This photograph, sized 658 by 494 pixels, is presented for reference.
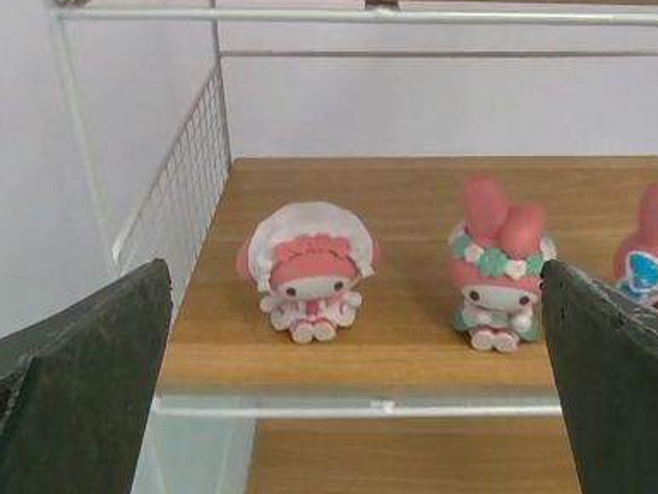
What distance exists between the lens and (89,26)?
50.2 centimetres

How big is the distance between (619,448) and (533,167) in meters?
0.325

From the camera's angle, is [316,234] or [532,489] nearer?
[316,234]

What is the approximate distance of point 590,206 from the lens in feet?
1.221

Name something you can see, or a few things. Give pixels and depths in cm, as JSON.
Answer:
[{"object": "pink toys", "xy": [307, 271], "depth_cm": 27.0}]

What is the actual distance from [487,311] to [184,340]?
13.3cm

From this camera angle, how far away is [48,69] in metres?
0.508

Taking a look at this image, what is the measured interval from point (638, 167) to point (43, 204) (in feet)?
1.509

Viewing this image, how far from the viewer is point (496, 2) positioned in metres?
0.179

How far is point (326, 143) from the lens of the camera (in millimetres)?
656

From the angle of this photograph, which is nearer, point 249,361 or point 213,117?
point 249,361

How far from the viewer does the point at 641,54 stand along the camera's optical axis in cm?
76.9

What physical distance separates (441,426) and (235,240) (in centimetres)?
27.6

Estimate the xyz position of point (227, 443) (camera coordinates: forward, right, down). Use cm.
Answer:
(55.0, -8.1, 15.6)

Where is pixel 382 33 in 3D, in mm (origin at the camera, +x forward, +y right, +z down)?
(614, 51, -200)

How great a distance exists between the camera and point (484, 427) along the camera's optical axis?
54.6cm

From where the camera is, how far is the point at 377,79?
2.099 ft
